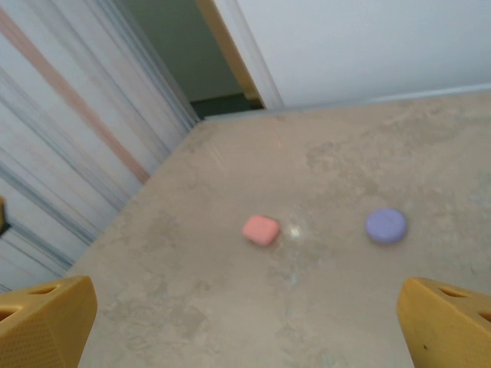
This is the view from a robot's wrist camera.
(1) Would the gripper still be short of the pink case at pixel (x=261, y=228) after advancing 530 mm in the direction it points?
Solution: No.
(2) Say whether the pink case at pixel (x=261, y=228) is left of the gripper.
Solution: No.
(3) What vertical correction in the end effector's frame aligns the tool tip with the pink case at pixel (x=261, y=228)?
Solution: Down: 206 mm.
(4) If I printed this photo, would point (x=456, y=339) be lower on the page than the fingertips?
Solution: Yes.
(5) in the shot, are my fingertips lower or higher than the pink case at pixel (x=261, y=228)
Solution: Lower.
